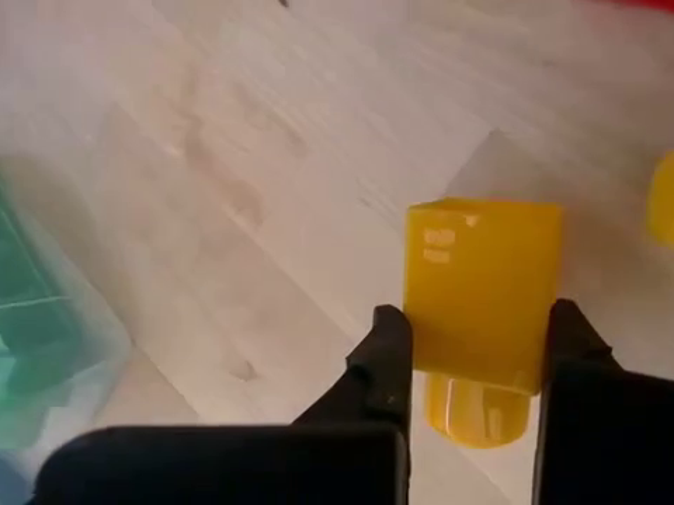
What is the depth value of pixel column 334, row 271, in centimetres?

About 17.5 cm

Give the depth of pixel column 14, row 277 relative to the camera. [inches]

About 9.9 in

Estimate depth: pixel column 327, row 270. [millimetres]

About 177 mm

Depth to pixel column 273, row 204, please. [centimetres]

About 18.4 cm

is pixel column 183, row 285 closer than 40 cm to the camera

Yes

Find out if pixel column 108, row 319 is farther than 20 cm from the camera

Yes

